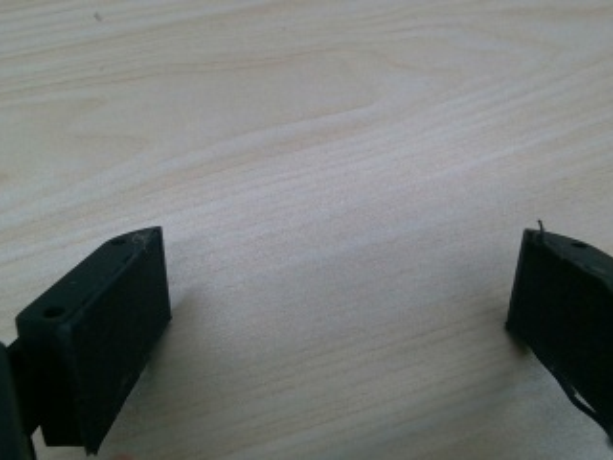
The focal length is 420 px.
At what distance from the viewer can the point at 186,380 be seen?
0.100 meters

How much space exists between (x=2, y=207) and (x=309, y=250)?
0.089 metres

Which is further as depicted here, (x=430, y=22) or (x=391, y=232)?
(x=430, y=22)

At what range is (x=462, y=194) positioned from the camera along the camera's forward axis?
0.120 m

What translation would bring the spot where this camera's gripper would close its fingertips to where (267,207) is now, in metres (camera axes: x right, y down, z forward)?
(-0.020, -0.014, 0.005)

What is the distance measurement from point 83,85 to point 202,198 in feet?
0.214

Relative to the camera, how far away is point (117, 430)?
9.6 cm

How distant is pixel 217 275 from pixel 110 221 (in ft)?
0.116

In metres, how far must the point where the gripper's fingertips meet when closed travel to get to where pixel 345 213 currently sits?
0.013

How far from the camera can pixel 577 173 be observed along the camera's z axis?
12.3 cm

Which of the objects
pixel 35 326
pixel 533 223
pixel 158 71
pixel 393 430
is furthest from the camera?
pixel 158 71

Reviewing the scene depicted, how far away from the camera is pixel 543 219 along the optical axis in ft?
0.380

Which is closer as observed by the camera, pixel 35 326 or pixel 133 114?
pixel 35 326

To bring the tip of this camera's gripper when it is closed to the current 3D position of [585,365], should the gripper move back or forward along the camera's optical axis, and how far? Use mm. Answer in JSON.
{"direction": "back", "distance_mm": 40}

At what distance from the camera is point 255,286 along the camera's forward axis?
109 mm

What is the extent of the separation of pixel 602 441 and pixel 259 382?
78mm

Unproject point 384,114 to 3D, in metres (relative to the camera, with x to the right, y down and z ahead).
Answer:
(0.025, -0.037, 0.134)

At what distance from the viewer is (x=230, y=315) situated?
0.348 ft

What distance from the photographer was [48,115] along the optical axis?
135mm

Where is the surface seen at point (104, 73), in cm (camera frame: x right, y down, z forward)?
(-7.0, -5.4, 14.4)

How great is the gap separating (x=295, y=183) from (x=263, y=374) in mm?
54

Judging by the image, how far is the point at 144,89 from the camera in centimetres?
14.0

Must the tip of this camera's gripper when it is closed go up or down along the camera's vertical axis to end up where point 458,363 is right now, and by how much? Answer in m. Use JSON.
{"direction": "down", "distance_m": 0.025}

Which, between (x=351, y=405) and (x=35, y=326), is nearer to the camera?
(x=35, y=326)

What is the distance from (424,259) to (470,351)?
1.00 inches

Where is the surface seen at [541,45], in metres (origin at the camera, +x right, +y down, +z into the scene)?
(0.084, -0.066, 0.149)

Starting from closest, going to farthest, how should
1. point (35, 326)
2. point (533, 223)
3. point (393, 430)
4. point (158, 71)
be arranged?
1. point (35, 326)
2. point (393, 430)
3. point (533, 223)
4. point (158, 71)
